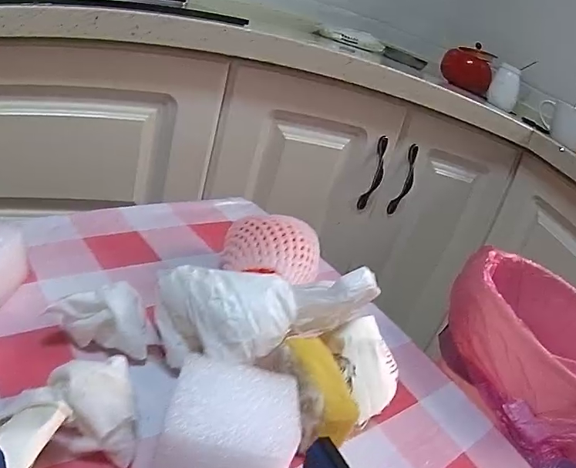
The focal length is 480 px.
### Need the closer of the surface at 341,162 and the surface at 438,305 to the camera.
The surface at 341,162.

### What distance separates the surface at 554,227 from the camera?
About 79.4 cm.

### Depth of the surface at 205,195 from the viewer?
About 69.5 cm.

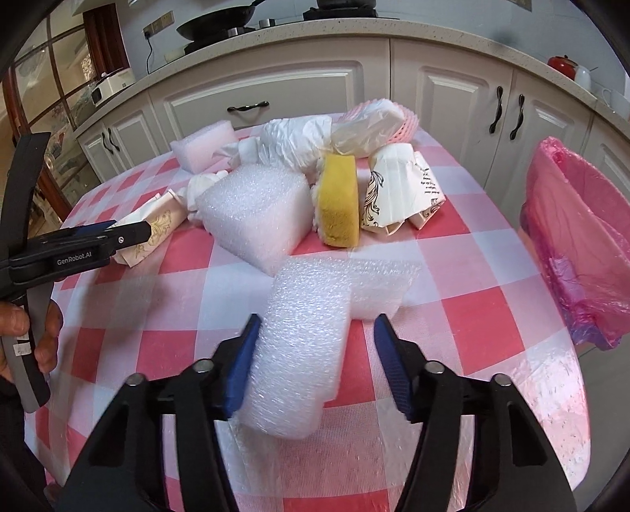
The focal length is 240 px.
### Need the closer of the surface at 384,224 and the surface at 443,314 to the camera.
The surface at 443,314.

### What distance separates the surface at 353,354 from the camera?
About 13.7 cm.

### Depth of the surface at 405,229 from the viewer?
About 19.4 cm.

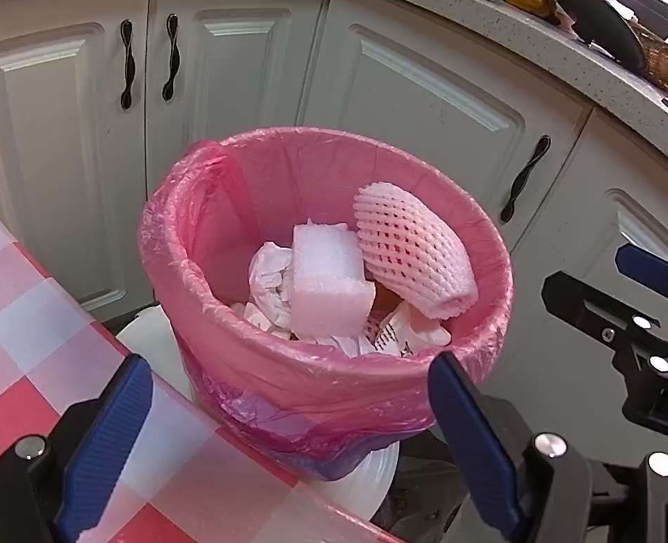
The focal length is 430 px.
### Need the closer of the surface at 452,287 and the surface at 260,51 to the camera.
The surface at 452,287.

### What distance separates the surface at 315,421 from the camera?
About 23.8 cm.

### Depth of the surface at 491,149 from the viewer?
About 51.7 cm.

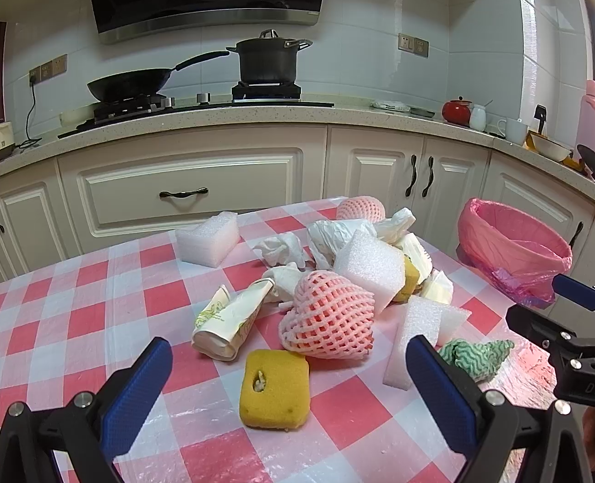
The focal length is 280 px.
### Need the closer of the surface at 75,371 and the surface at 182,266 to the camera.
The surface at 75,371.

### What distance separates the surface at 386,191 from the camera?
About 79.5 cm.

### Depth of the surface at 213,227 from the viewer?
About 38.2 cm.

